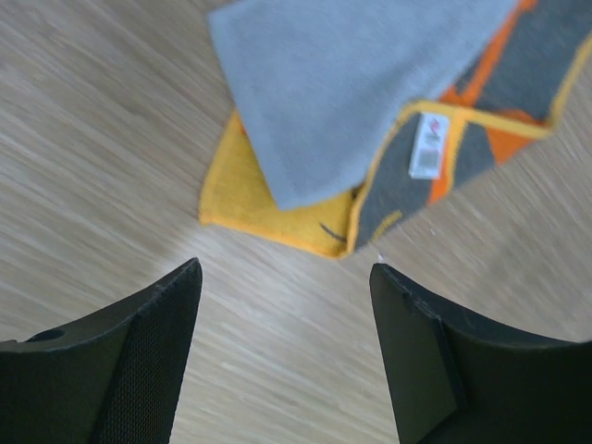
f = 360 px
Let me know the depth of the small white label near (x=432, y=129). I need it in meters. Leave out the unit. 0.27
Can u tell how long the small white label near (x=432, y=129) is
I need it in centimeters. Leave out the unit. 5
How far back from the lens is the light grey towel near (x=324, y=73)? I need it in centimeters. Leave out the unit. 24
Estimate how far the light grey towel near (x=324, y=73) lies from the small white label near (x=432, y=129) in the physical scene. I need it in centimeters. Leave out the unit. 10
